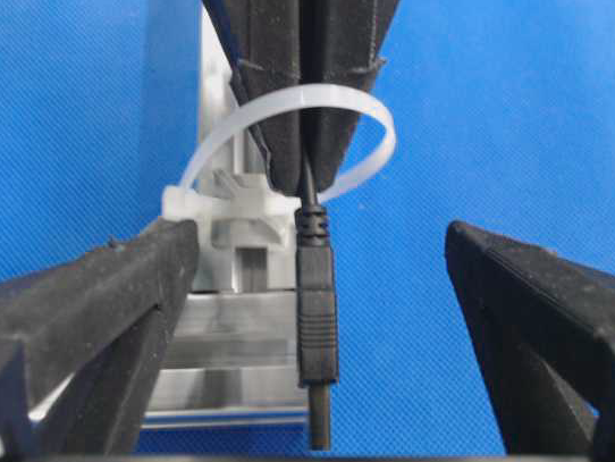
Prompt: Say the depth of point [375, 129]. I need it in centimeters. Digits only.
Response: 24.4

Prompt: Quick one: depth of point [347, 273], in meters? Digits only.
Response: 0.222

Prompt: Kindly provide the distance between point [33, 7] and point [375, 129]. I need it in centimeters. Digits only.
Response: 13.1

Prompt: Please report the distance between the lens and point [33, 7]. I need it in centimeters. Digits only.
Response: 25.8

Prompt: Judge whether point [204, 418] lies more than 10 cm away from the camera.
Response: Yes

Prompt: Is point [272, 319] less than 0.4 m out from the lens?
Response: Yes

